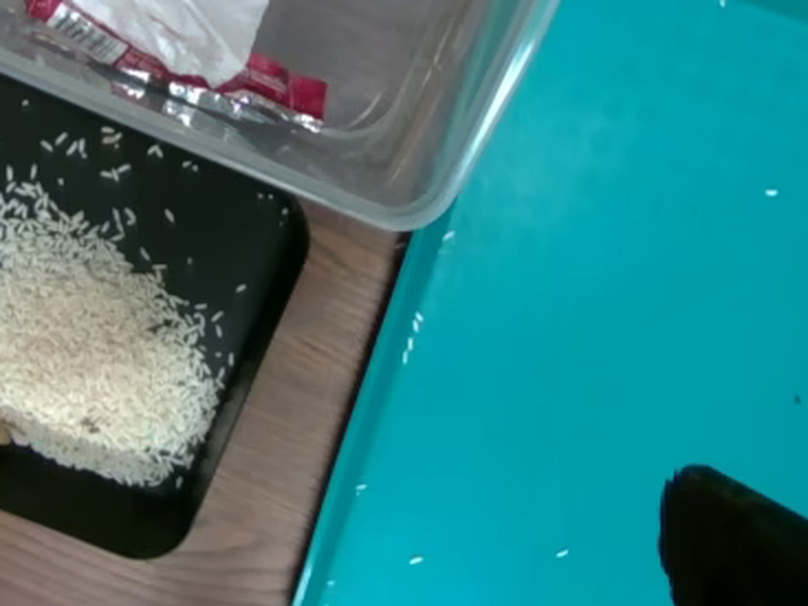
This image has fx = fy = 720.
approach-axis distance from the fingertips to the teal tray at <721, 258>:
23 cm
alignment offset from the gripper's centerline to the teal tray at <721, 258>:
right by 19 cm, down by 8 cm
